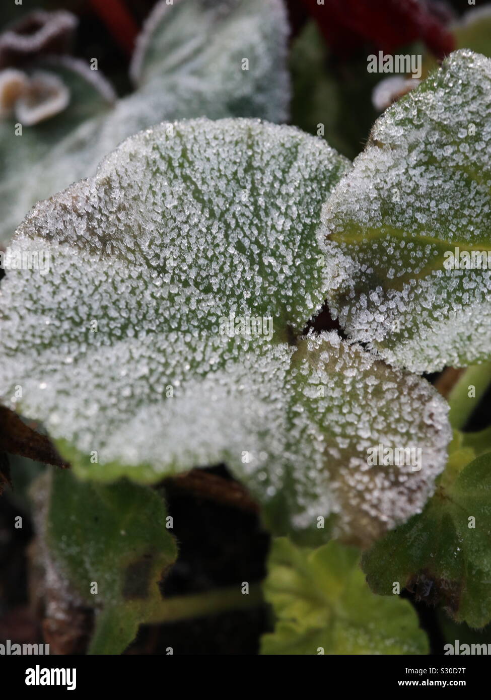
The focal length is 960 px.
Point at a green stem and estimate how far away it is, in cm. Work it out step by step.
Position in the image: (204, 604)
Opposite edges: (147, 615), (262, 593)
Span in pixels = √((262 − 147)² + (615 − 593)²) = 117 px
True span ≈ 1.6 cm
Distance from the camera = focal length × true span ÷ span in pixels = 960 × 1.6 ÷ 117 = 13.1 cm
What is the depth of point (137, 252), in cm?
9.1
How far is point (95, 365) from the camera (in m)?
0.09
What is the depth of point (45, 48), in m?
0.15
